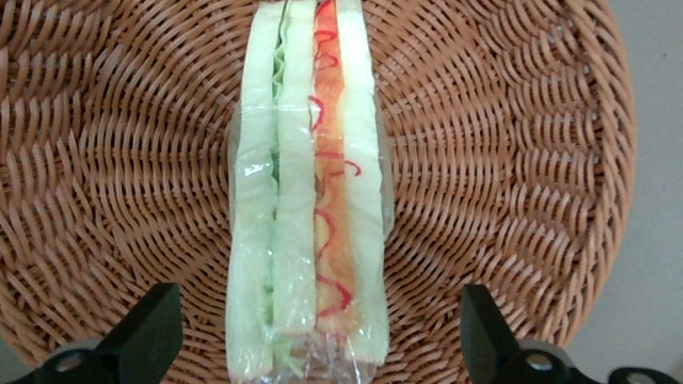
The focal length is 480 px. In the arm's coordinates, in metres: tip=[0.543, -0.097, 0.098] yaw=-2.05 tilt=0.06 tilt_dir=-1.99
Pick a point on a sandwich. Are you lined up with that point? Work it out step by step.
Sandwich: at (308, 207)
Where the gripper would land: (325, 292)
Error right in the image ≈ -0.004 m
Error up in the image ≈ 0.034 m
Image right, in the arm's axes = (cos(yaw), sin(yaw)) = (cos(-2.05), sin(-2.05)) = (-0.461, -0.887)
Image up, in the arm's axes = (-sin(yaw), cos(yaw)) = (0.887, -0.461)
Move = error right × image right + error up × image up = -0.004 × (-0.461, -0.887) + 0.034 × (0.887, -0.461) = (0.032, -0.012) m
Target = tip + move = (0.543, -0.097) + (0.032, -0.012) = (0.575, -0.109) m
Distance to move = √(0.032² + (-0.012)²) = 0.034 m
Lined up (within 0.02 m)? 0.034 ≥ 0.02, so no
